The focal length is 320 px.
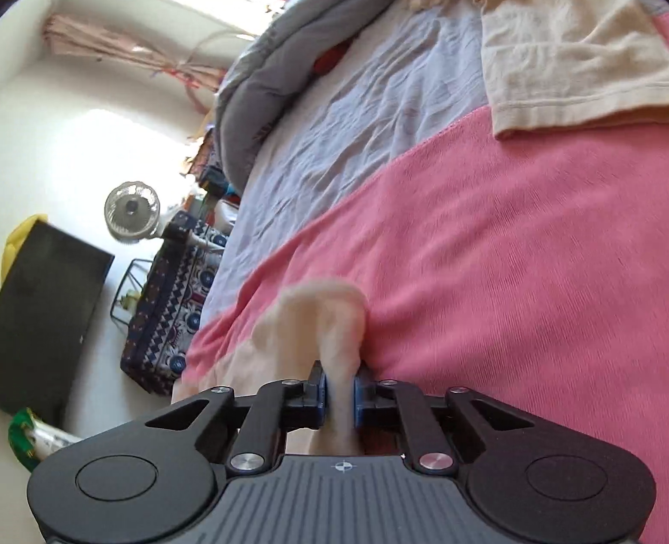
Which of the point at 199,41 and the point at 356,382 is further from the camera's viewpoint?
the point at 199,41

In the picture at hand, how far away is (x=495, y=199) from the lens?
0.11 m

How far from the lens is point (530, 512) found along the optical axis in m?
0.03

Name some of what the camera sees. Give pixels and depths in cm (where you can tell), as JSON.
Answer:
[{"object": "pink blanket", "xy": [508, 252]}, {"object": "beige shirt", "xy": [572, 67], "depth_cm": 8.3}, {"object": "garment", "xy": [323, 313], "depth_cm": 13.3}]

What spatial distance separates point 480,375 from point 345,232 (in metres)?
0.13

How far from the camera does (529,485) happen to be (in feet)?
0.13

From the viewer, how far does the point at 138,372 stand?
1035mm

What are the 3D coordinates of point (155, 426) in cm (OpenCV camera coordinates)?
(-4.5, 3.8, 6.4)

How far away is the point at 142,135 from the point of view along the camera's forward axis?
168.3cm

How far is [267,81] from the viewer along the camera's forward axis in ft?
2.09

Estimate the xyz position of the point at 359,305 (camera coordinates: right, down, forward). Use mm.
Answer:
(10, 14, 132)

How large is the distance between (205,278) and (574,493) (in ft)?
4.57

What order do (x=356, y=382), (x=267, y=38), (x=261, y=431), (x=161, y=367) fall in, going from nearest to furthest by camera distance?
(x=261, y=431) → (x=356, y=382) → (x=267, y=38) → (x=161, y=367)

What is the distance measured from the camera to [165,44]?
5.123ft

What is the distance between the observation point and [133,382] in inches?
44.29

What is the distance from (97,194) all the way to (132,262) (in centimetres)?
47.8

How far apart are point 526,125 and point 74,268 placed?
1564mm

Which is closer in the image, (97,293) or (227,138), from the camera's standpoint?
(227,138)
